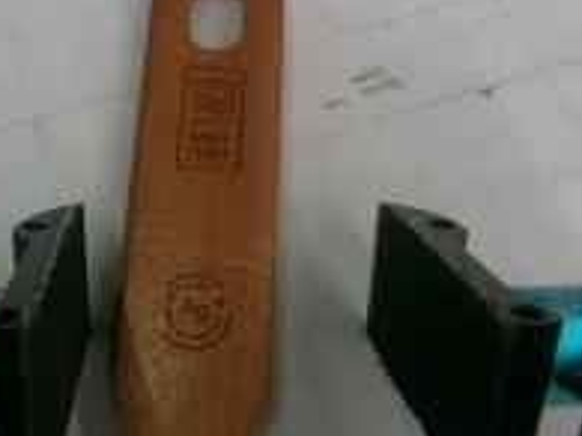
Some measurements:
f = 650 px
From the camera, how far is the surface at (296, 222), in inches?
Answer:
4.5
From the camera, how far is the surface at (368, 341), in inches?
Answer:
4.3
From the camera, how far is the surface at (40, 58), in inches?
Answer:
4.7
